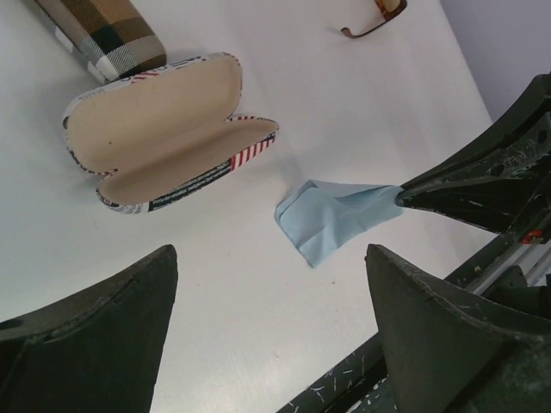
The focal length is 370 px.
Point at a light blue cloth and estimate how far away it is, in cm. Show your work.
Position in the image: (331, 211)
Endpoints: (324, 181), (357, 234)
Size in pixels = √((357 − 324)² + (234 − 181)²) = 62 px
True size ≈ 5.6 cm
Depth = focal length × true size ÷ size in pixels = 370 × 5.6 ÷ 62 = 33.4 cm
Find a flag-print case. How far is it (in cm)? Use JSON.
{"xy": [156, 133], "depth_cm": 29.5}
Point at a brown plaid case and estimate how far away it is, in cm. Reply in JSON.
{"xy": [100, 27], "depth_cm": 26.6}
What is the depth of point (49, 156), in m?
0.259
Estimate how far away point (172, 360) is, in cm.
26.9
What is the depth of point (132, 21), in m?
0.284
